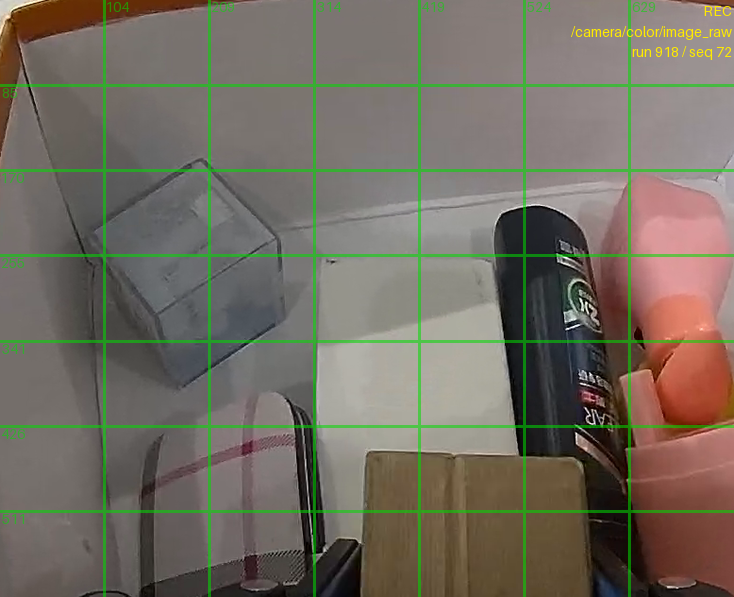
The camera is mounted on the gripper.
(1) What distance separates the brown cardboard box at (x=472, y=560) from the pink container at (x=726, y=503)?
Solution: 9.9 centimeters
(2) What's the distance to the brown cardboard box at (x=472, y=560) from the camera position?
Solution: 10.5 centimeters
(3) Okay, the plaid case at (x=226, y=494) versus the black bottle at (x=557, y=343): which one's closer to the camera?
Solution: the plaid case
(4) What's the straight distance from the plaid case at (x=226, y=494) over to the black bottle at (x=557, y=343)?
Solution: 10.7 centimeters
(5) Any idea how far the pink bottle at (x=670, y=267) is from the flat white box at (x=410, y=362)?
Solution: 9.8 centimeters
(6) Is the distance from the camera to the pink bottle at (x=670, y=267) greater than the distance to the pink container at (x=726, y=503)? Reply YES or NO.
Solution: YES
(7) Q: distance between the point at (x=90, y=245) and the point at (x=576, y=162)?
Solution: 18.8 centimeters
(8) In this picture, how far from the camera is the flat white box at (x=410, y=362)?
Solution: 20.5 centimeters
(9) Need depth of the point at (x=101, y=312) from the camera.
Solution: 24.2 centimeters
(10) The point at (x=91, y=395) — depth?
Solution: 21.5 centimeters
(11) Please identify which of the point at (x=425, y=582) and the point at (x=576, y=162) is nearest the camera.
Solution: the point at (x=425, y=582)
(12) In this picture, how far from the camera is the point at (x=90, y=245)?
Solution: 23.3 centimeters
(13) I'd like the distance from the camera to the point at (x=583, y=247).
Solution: 23.8 centimeters
